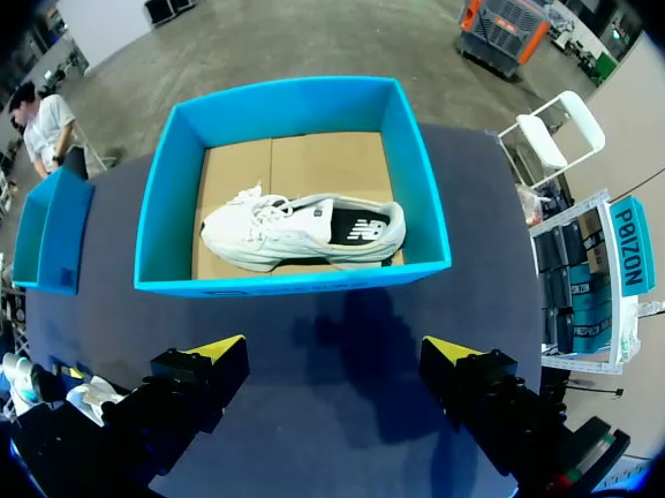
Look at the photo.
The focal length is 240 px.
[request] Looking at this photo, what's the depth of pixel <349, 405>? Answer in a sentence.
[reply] From the viewpoint of this photo, pixel <349, 405> is 322 mm away.
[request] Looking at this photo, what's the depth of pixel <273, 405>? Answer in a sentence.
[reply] From the viewpoint of this photo, pixel <273, 405> is 319 mm away.
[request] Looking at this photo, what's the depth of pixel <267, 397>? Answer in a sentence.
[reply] From the viewpoint of this photo, pixel <267, 397> is 322 mm away.
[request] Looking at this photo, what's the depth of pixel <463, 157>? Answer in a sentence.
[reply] From the viewpoint of this photo, pixel <463, 157> is 439 mm away.
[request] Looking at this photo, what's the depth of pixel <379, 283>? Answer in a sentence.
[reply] From the viewpoint of this photo, pixel <379, 283> is 315 mm away.
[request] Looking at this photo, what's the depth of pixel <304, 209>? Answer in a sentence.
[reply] From the viewpoint of this photo, pixel <304, 209> is 289 mm away.
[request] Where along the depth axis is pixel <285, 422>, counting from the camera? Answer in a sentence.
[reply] Seen from the camera, pixel <285, 422> lies at a depth of 311 mm.
